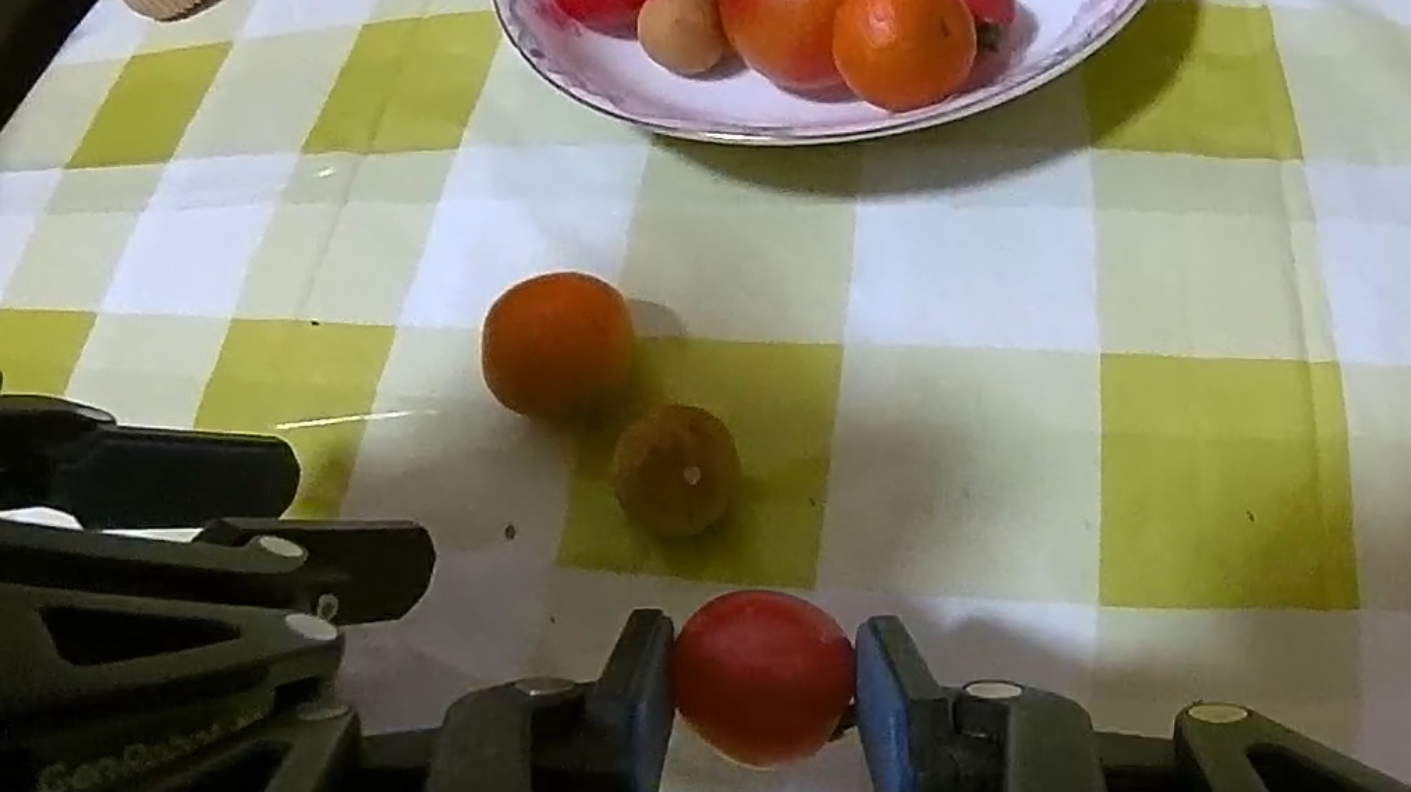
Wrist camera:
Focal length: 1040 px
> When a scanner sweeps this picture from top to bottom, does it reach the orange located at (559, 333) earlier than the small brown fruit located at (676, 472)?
Yes
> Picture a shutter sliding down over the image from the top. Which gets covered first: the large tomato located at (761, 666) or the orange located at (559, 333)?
The orange
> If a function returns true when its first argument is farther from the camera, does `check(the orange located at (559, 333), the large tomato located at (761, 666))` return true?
Yes
